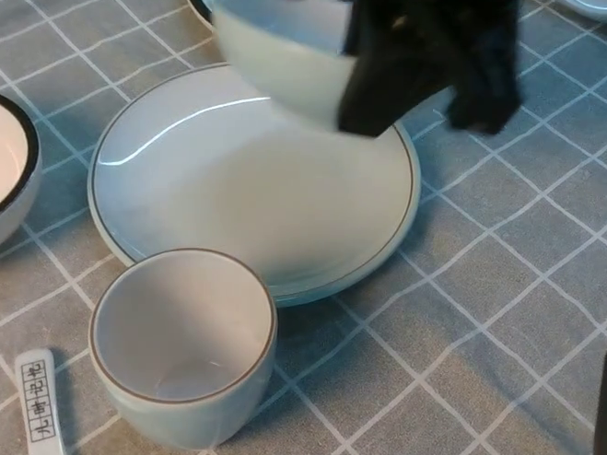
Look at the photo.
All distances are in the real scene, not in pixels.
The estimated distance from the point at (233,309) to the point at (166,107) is 6.7 inches.
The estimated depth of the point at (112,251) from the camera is 16.6 inches.
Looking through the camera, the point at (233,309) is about 14.5 inches away.
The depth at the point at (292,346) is 16.1 inches.
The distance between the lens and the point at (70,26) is 22.0 inches.
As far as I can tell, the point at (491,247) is 17.7 inches from the camera.
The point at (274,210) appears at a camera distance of 17.9 inches.
